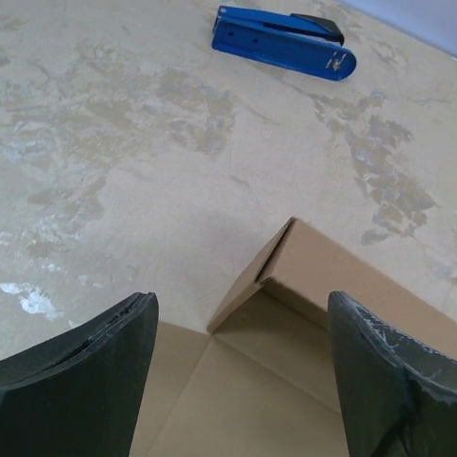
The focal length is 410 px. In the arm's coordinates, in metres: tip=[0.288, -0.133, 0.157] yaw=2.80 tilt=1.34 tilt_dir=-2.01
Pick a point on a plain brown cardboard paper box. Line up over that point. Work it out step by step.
Plain brown cardboard paper box: pixel (240, 392)
Going straight down, the gripper lands at: (167, 367)
Error right in the picture ≈ 0.052 m
Error up in the picture ≈ -0.014 m
Picture right, in the arm's axes = (cos(yaw), sin(yaw)) = (cos(2.80), sin(2.80)) = (-0.942, 0.335)
Picture up, in the arm's axes = (-sin(yaw), cos(yaw)) = (-0.335, -0.942)
Move = error right * picture right + error up * picture up = 0.052 * (-0.942, 0.335) + (-0.014) * (-0.335, -0.942) = (-0.044, 0.031) m
Goal = tip + move = (0.288, -0.133) + (-0.044, 0.031) = (0.244, -0.102) m
Distance to move = sqrt((-0.044)^2 + 0.031^2) = 0.054 m
Lined up already (within 0.02 m)? 0.054 >= 0.02, so no
